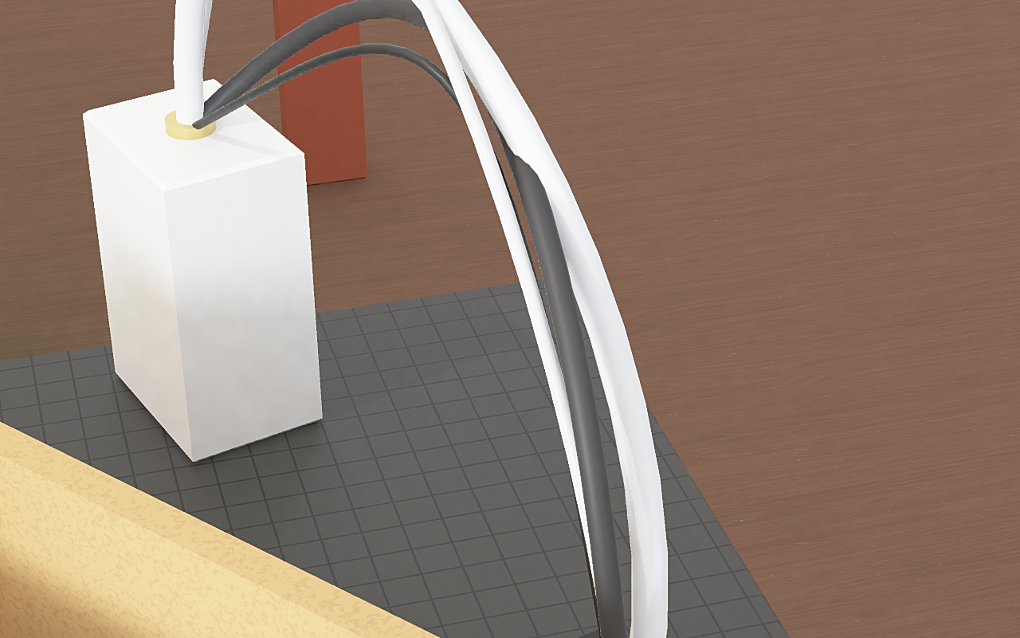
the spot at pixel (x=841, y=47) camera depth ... 3.26 meters
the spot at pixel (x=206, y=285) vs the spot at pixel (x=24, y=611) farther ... the spot at pixel (x=206, y=285)
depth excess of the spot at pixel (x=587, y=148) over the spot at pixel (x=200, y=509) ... 2.10 meters
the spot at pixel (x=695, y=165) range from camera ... 2.93 meters
